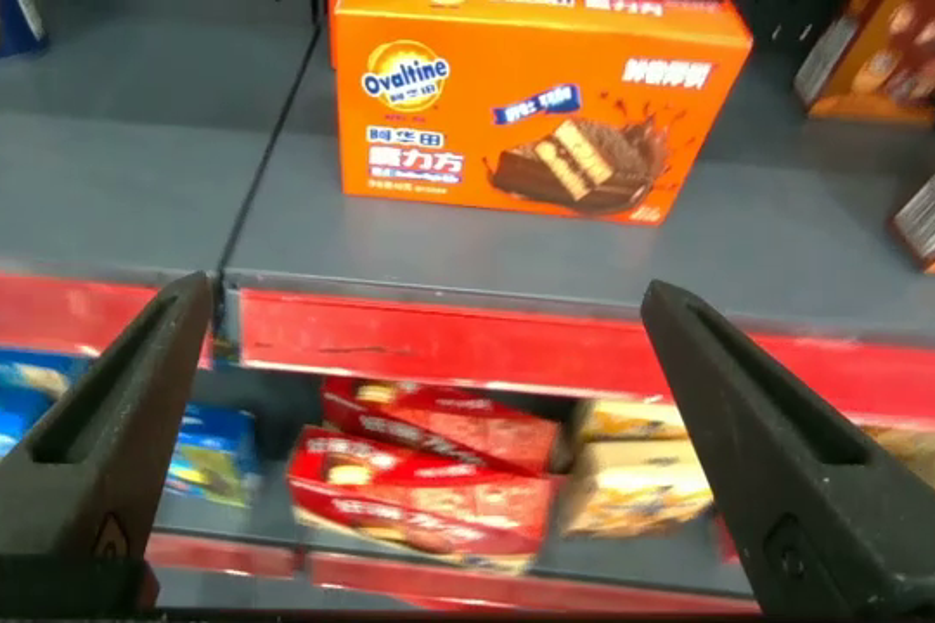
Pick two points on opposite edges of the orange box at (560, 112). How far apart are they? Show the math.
Real span ~ 16.7 cm
Endpoints: (340, 112), (717, 112)
Span in the image = 717 - 340 = 377 px
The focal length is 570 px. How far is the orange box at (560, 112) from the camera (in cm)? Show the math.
Depth = focal length * real span / span in the image = 570 * 16.7 / 377 = 25.2 cm
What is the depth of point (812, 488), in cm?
7.3
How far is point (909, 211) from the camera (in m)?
0.28
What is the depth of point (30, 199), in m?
0.31
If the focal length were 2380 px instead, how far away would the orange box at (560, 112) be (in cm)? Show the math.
Depth = focal length * real span / span in the image = 2380 * 16.7 / 377 = 105.4 cm
